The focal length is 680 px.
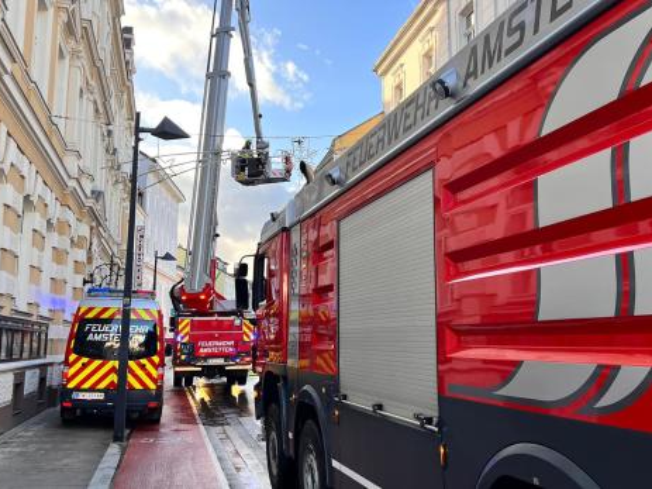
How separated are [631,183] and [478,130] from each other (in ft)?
3.43

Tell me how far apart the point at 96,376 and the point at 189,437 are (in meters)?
2.37

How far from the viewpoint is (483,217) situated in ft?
9.91

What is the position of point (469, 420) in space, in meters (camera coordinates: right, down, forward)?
(0.64, 0.78, 3.01)

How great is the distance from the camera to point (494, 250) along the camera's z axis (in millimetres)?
2945

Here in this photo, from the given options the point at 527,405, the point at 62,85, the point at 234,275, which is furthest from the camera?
the point at 62,85

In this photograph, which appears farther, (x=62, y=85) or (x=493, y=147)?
(x=62, y=85)

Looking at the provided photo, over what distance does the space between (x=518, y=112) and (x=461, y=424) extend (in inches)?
55.2

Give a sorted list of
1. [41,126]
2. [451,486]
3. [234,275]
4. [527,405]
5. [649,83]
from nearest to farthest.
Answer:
1. [649,83]
2. [527,405]
3. [451,486]
4. [234,275]
5. [41,126]

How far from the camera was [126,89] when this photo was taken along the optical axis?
33.5m

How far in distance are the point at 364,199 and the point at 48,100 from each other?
12899 mm

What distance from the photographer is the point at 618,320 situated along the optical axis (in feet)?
7.17

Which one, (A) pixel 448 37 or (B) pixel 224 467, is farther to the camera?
(A) pixel 448 37

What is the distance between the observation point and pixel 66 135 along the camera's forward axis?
1762cm

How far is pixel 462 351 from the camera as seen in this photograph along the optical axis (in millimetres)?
3162

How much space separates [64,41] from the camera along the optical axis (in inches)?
666

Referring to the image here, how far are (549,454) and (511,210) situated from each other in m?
0.97

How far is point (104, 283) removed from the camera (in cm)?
2967

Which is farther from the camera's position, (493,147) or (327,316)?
(327,316)

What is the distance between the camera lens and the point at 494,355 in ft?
9.40

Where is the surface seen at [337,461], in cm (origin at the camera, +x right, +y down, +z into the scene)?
(8, 158, 494)

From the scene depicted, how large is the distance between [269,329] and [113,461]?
129 inches

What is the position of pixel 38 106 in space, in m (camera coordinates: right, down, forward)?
(-5.81, -2.79, 13.73)
